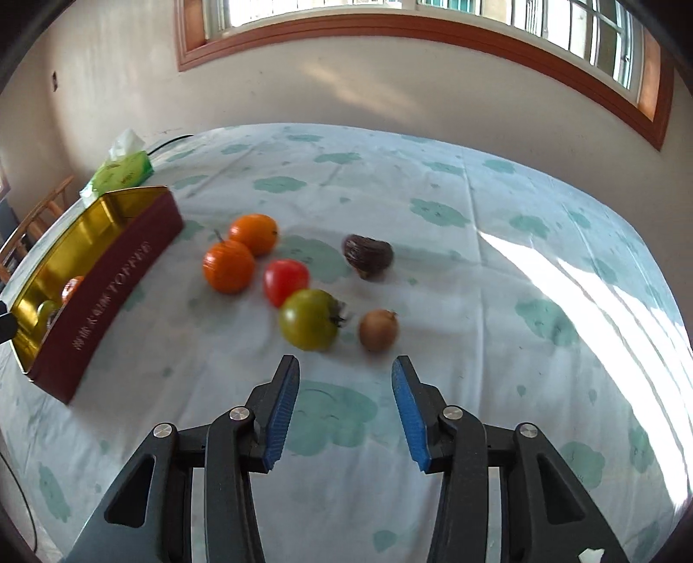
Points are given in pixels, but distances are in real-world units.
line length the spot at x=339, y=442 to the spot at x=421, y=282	13 centimeters
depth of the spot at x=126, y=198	24 centimeters
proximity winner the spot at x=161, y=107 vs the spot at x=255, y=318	The spot at x=255, y=318
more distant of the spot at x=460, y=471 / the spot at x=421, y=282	The spot at x=421, y=282
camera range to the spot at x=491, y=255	22 centimeters
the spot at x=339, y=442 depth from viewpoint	13 centimeters
